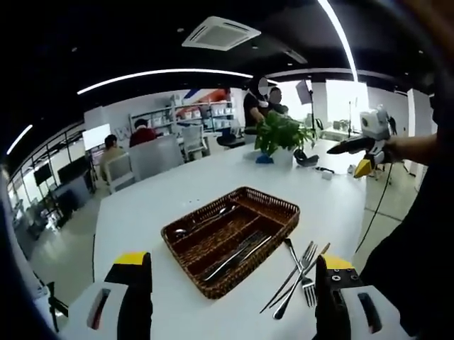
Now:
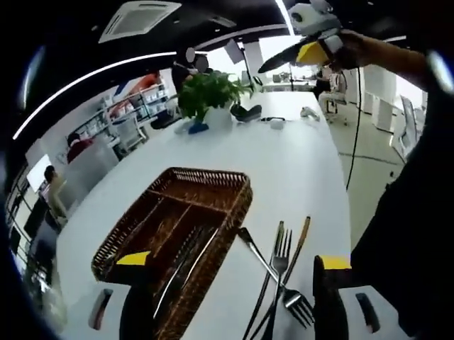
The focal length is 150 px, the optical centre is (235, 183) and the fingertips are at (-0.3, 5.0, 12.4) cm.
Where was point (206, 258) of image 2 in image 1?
[262, 249]
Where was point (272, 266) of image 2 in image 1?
[300, 263]
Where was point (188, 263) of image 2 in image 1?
[248, 249]
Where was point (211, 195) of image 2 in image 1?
[272, 213]
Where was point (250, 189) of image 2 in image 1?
[298, 217]
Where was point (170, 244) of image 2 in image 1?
[239, 235]
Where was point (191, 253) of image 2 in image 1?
[252, 244]
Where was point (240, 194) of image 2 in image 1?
[292, 217]
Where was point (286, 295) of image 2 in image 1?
[304, 280]
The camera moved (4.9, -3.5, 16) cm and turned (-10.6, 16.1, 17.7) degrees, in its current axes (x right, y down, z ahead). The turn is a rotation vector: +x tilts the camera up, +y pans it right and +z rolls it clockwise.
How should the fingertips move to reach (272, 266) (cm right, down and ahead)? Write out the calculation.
Same point in image 1: (300, 263)
Lens distortion: large, but it has little effect on this depth
Without the rotation = (300, 263) rotated by (10.6, -16.1, -17.7) degrees = (266, 212)
Shift in y = 212 - 266 = -54 px
Pixels from centre = 212 - 183 = 29 px
Depth = (focal length × move down - pixels from centre × move ahead) / shift = (150 × (-3.5) - 29 × 16) / (-54) = (-525 - 464) / (-54) = -989 / (-54) = 18.3 cm
Right of the camera ≈ 5.2 cm
Down from the camera ≈ 11.8 cm
Offset = (right, down, depth) - fingertips = (5.2, 11.8, 18.3) - (-0.3, 5.0, 12.4) = (5.5, 6.8, 5.9) cm
Between the fingers? no
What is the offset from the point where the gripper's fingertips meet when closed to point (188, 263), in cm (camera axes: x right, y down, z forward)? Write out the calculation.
Same point in image 1: (248, 249)
Lens distortion: too large to triangulate
Estimated depth ≈ 21.6 cm
Right of the camera ≈ -7.8 cm
Down from the camera ≈ 13.4 cm
Offset = (right, down, depth) - fingertips = (-7.8, 13.4, 21.6) - (-0.3, 5.0, 12.4) = (-7.5, 8.4, 9.2) cm
Between the fingers? no
